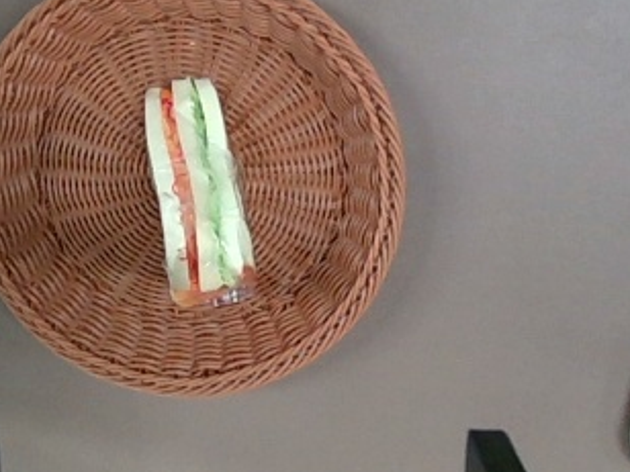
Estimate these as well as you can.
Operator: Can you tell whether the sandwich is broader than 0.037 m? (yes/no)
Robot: yes
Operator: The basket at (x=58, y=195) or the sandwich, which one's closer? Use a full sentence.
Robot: Between the sandwich and the basket at (x=58, y=195), the one more in the foreground is the sandwich.
